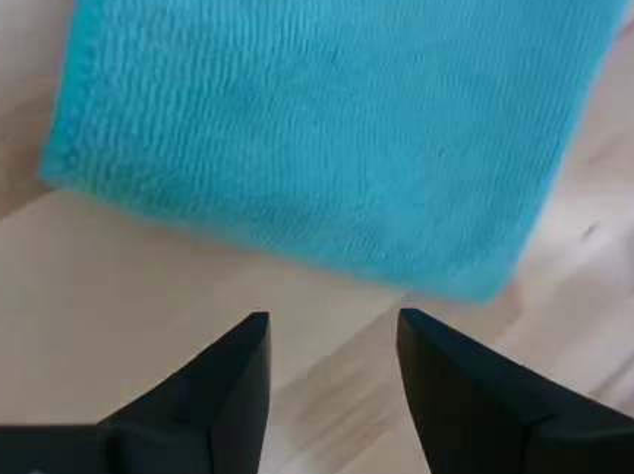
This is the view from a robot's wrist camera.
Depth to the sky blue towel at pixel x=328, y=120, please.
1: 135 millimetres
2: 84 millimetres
1: 135 millimetres

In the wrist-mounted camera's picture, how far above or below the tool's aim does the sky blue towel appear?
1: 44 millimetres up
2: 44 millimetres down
1: 44 millimetres up

